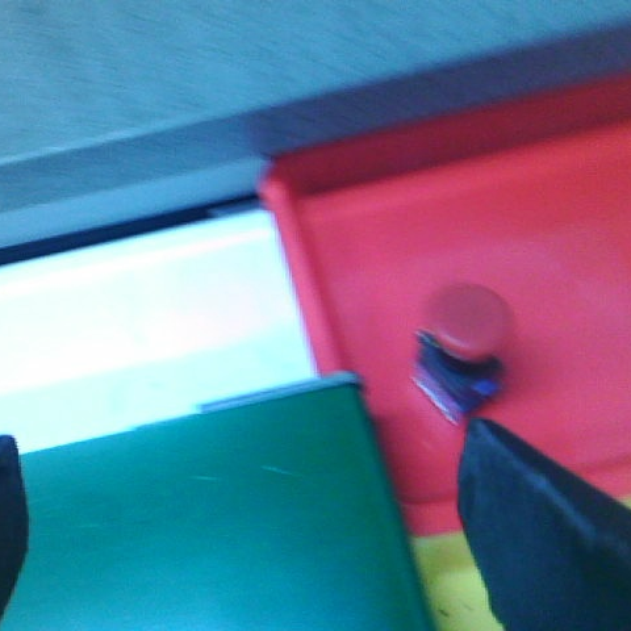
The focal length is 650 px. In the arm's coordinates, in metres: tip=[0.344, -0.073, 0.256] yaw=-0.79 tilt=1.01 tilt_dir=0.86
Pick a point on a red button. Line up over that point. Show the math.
Red button: pixel (468, 316)
Where the gripper would land: below the image
Error right in the image: about 0.084 m
Error up in the image: about 0.129 m
Image right, in the arm's axes = (cos(yaw), sin(yaw)) = (cos(-0.79), sin(-0.79)) = (0.704, -0.710)
Image up, in the arm's axes = (-sin(yaw), cos(yaw)) = (0.710, 0.704)
Move = error right * image right + error up * image up = 0.084 * (0.704, -0.710) + 0.129 * (0.710, 0.704) = (0.151, 0.031) m
Goal = tip + move = (0.344, -0.073) + (0.151, 0.031) = (0.495, -0.042) m
Length of the move = sqrt(0.151^2 + 0.031^2) = 0.154 m
Lined up before moving (within 0.02 m)? 0.154 >= 0.02, so no
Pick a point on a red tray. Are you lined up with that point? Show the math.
Red tray: pixel (526, 197)
Where the gripper would land: below the image
Error right in the image: about 0.159 m
Error up in the image: about 0.264 m
Image right, in the arm's axes = (cos(yaw), sin(yaw)) = (cos(-0.79), sin(-0.79)) = (0.704, -0.710)
Image up, in the arm's axes = (-sin(yaw), cos(yaw)) = (0.710, 0.704)
Move = error right * image right + error up * image up = 0.159 * (0.704, -0.710) + 0.264 * (0.710, 0.704) = (0.299, 0.073) m
Goal = tip + move = (0.344, -0.073) + (0.299, 0.073) = (0.643, 0.000) m
Length of the move = sqrt(0.299^2 + 0.073^2) = 0.308 m
Lined up (within 0.02 m)? 0.308 >= 0.02, so no
